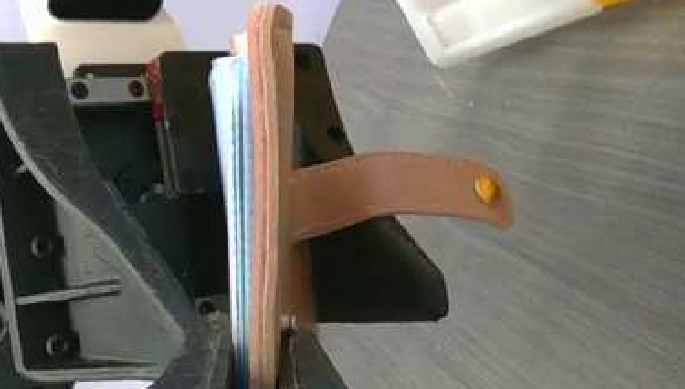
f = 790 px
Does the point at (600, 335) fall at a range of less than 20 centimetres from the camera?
no
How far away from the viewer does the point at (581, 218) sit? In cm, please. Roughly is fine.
Depth: 34 centimetres.
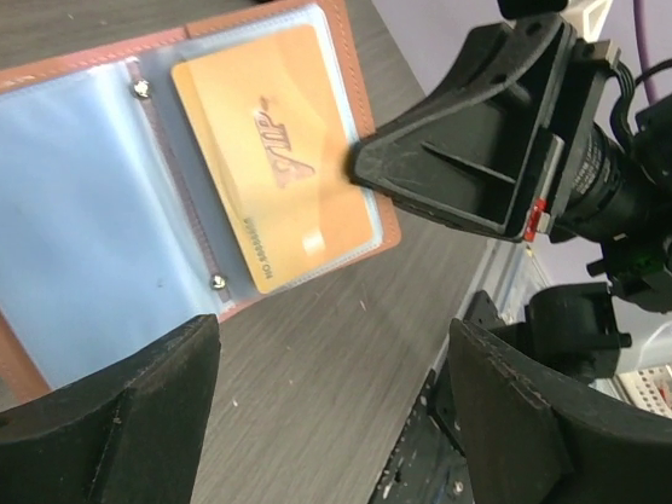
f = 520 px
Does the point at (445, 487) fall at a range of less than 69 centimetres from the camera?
yes
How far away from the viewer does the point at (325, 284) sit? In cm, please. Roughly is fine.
Depth: 42 centimetres.
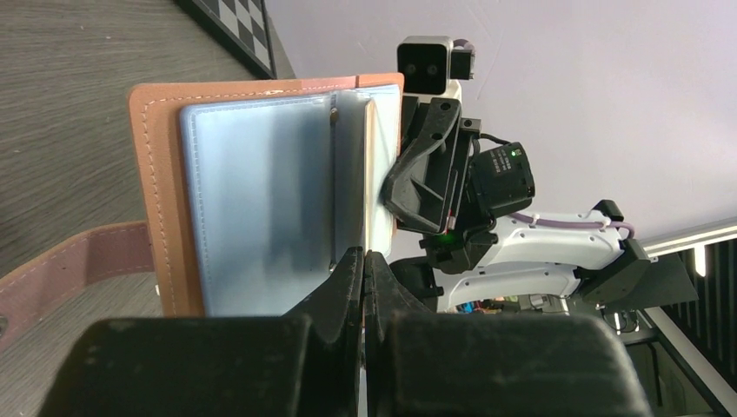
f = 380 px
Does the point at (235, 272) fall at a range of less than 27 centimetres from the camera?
yes
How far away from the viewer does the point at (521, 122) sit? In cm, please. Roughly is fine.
Depth: 72 centimetres.
